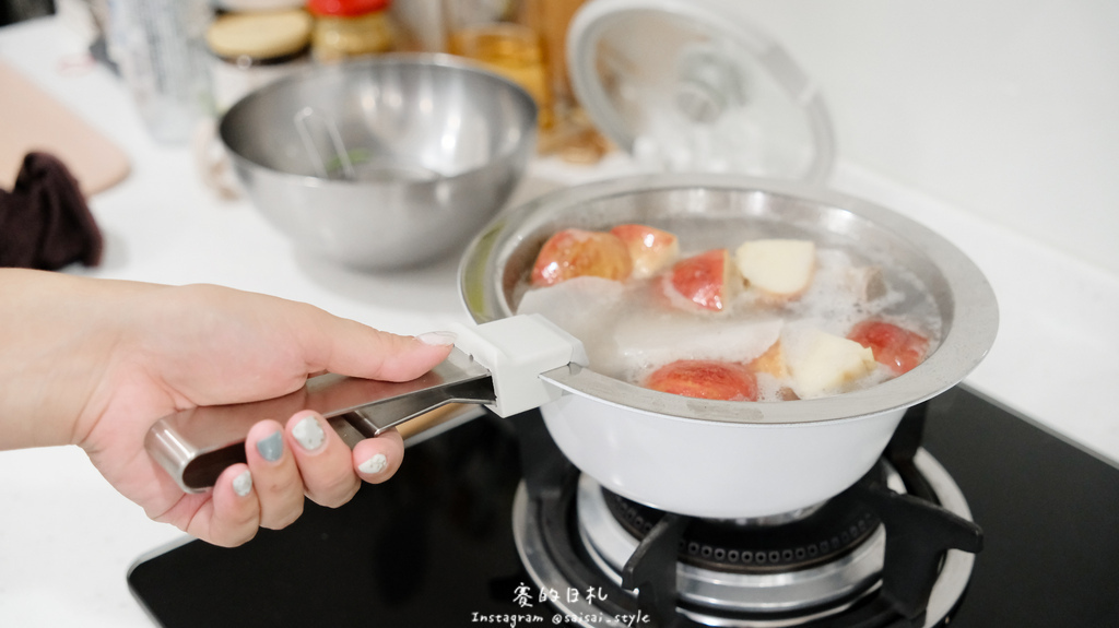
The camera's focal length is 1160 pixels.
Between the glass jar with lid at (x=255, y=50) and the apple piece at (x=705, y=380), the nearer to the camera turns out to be the apple piece.
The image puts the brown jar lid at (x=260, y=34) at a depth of 91 centimeters.
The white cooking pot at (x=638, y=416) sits 48 centimeters from the camera.
